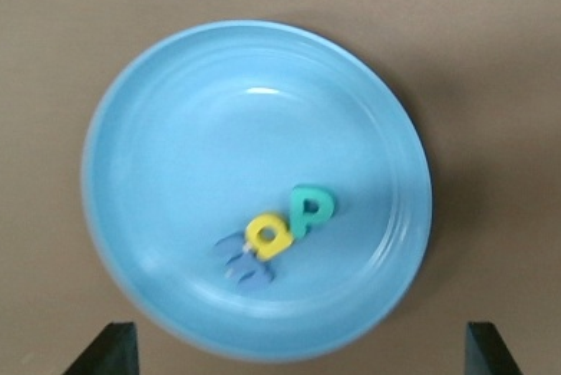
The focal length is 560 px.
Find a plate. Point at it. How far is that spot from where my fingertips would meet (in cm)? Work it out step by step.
Where the fingertips would meet: at (303, 334), depth ≈ 16.4 cm
Plate: at (164, 132), depth ≈ 32.4 cm
Ahead = object depth - fingertip depth = 32.4 - 16.4 = 16.0 cm
Right of the fingertips ≈ -9.1 cm
Down from the fingertips ≈ -5.7 cm
Total distance = √(ahead² + right² + down²) = √(16.0² + (-9.1)² + (-5.7)²) = 19.3 cm
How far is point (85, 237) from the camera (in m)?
0.353
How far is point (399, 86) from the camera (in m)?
0.307
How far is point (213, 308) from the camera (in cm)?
34.0
